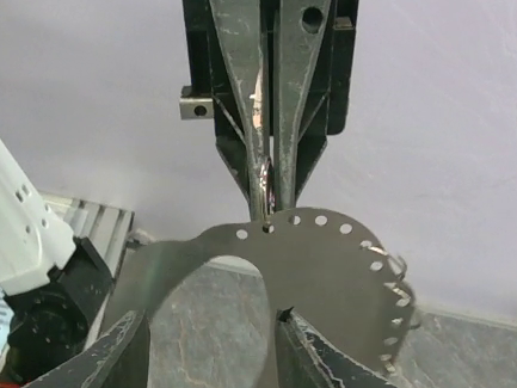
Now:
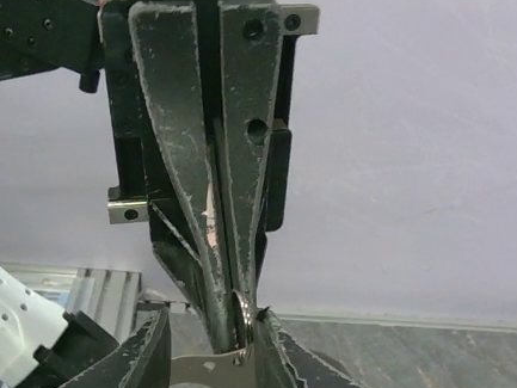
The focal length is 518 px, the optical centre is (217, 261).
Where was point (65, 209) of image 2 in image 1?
[68, 137]
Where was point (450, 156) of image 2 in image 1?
[451, 146]
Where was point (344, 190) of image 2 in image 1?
[344, 162]
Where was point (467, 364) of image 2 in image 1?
[430, 345]
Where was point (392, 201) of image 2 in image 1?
[387, 180]
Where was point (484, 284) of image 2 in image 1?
[459, 274]
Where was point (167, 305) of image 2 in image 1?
[155, 247]
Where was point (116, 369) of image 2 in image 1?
on the gripper
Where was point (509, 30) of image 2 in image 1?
out of view
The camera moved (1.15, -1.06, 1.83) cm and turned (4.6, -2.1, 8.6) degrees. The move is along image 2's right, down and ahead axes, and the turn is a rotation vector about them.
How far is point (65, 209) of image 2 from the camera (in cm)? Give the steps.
Same point in image 1: (68, 137)
Lens distortion: small
Without the rotation = (68, 137) rotated by (-4.6, 2.1, -8.6) degrees = (77, 203)
Disparity in x = 77 - 65 = 12 px
Pixels from centre = 77 - 217 = -140 px
Depth = (focal length * move right - pixels from centre * move ahead) / disparity = (518 * 1.15 - (-140) * 1.83) / 12 = (595.7 - (-256.2)) / 12 = 851.9 / 12 = 71.0 cm
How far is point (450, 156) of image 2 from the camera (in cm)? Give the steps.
Same point in image 1: (451, 146)
Lens distortion: small
Without the rotation = (451, 146) rotated by (-4.6, 2.1, -8.6) degrees = (453, 152)
Disparity in y = 152 - 156 = -4 px, too small to triangulate
Depth by eye ~ 67.7 cm
